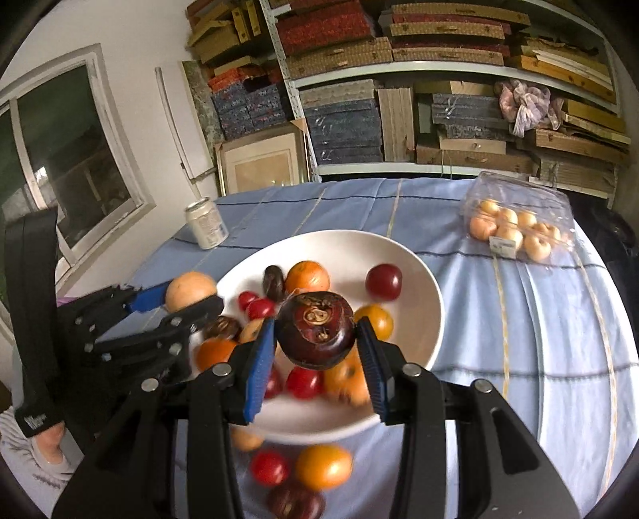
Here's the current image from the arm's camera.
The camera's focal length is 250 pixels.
Query: Across, is the dark purple fruit bigger than 6 cm? Format: JSON
Result: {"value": false}
Query: What depth would a depth sensor at the camera report for the dark purple fruit in cm? Format: JSON
Result: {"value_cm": 10.4}
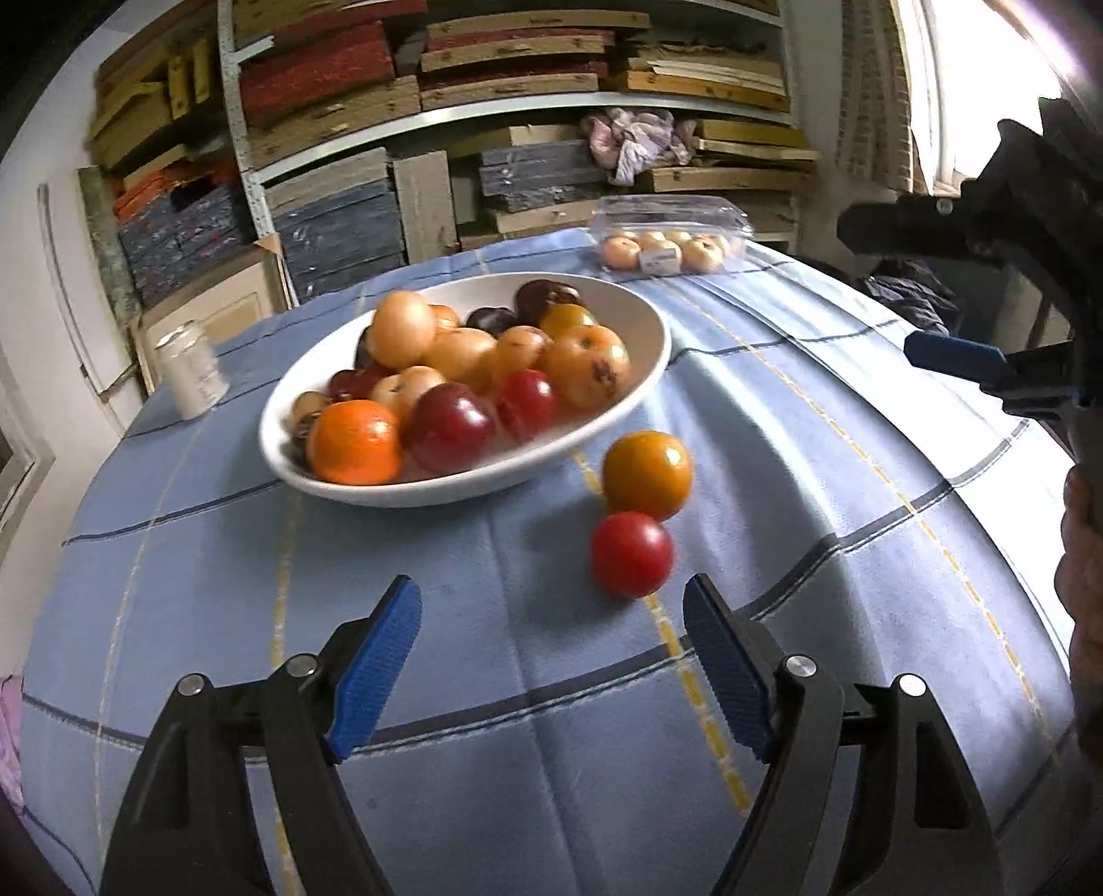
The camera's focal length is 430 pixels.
Query: Across, is the small red fruit @ (631, 553) bigger than 4 cm? Format: JSON
Result: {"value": false}
Query: What depth would a depth sensor at the camera report for the small red fruit @ (631, 553) in cm? Format: JSON
Result: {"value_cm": 13.7}
